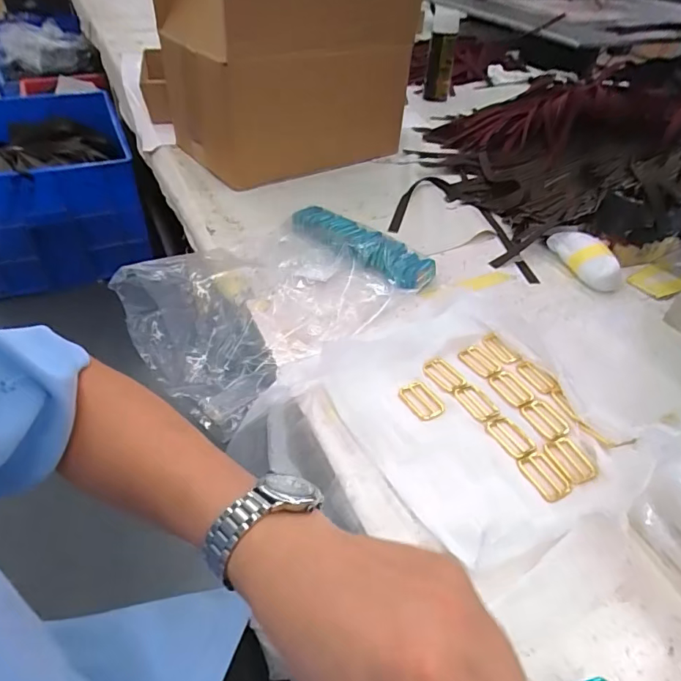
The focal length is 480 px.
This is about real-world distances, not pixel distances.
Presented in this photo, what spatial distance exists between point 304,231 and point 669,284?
496mm

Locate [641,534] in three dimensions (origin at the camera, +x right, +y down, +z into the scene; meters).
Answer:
(0.236, 0.153, 0.378)

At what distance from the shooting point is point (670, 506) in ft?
1.171

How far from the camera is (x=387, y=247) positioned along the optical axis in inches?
24.83

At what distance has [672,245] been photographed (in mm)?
691

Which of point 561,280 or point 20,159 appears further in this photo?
point 20,159

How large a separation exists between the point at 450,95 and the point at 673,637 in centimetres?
125.2

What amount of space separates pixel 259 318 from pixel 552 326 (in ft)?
1.166

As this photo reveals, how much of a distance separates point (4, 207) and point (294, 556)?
70.20 inches

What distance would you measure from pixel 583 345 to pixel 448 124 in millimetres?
705

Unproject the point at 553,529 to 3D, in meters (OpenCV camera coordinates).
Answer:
(0.163, 0.145, 0.368)

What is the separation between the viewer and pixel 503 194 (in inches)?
32.96

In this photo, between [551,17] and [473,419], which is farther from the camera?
[551,17]

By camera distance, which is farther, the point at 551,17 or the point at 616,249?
the point at 551,17

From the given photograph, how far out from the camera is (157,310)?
1.709 feet

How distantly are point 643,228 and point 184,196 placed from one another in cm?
71.6

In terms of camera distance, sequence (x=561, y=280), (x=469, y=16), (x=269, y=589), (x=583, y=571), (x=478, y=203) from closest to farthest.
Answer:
1. (x=269, y=589)
2. (x=583, y=571)
3. (x=561, y=280)
4. (x=478, y=203)
5. (x=469, y=16)

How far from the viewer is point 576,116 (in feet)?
2.882

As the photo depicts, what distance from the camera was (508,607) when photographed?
1.101 feet

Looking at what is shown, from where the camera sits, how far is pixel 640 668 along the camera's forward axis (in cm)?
32.3

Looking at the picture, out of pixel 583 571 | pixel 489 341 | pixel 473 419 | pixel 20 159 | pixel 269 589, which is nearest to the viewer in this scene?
pixel 269 589

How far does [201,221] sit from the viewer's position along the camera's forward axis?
0.749m

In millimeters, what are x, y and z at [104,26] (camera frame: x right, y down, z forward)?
(-909, -1207, 1854)
